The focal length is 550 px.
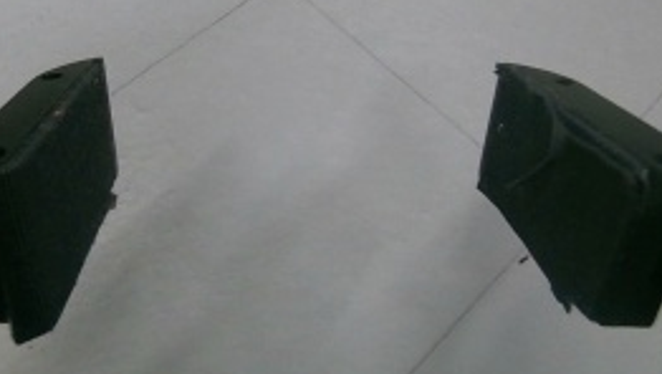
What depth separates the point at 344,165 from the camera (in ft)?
0.424

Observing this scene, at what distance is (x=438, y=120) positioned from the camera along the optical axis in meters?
0.137

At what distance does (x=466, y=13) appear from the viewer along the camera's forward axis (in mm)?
150

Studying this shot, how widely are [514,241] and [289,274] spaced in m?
0.050

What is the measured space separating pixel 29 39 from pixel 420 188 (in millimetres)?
106

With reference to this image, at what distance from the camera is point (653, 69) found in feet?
0.487

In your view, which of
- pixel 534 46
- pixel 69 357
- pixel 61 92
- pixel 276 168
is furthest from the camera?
pixel 534 46

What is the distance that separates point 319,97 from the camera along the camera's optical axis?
13.5 cm

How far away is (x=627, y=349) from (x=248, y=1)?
0.119 meters

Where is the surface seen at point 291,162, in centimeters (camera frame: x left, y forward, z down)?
(0.9, 12.8, -0.6)

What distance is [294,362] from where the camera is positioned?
112 millimetres

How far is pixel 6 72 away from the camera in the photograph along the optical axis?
128 mm

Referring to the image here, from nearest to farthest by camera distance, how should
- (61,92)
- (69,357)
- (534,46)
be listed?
(61,92)
(69,357)
(534,46)

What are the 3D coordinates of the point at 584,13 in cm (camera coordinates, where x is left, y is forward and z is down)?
(-6.8, 15.4, -4.7)

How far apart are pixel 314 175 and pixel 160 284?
4.2 cm

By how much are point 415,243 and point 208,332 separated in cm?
4.8

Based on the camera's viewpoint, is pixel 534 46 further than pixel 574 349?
Yes

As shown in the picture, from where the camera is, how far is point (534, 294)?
12.4 cm

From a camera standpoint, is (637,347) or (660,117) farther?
(660,117)

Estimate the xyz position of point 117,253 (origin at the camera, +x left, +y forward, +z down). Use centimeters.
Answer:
(4.6, 11.5, 1.5)

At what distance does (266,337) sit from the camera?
0.113 metres

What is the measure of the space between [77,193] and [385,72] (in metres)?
0.083

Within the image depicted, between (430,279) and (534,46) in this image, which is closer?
(430,279)
